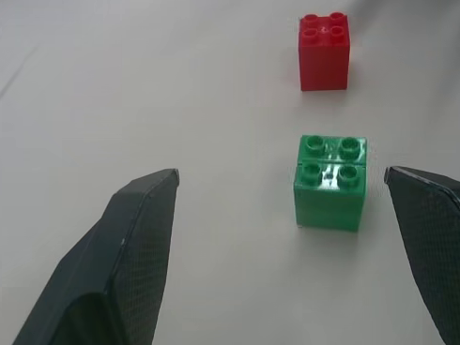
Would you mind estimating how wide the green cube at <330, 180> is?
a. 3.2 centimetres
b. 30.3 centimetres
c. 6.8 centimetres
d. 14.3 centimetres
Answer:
a.
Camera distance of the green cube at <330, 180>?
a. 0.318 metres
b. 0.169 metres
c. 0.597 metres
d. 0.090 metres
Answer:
b.
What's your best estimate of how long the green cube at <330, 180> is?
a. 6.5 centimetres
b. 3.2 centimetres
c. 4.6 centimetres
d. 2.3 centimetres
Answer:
c.
